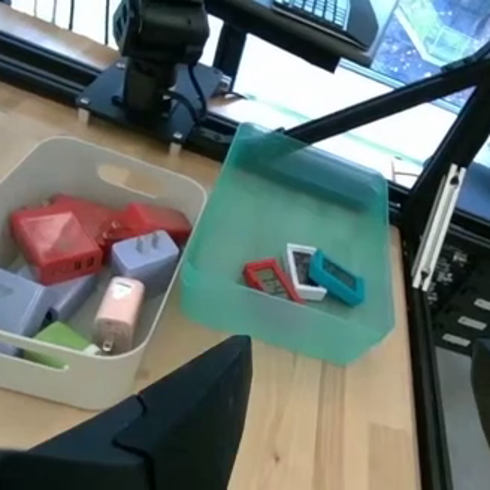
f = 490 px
The small white charger block @ (299, 256) has a depth from the camera of 51 cm.
The real-world width of the red plug adapter @ (60, 247) is close to 5 cm.
The distance between the lens and the red plug adapter @ (60, 247) is 35 cm.
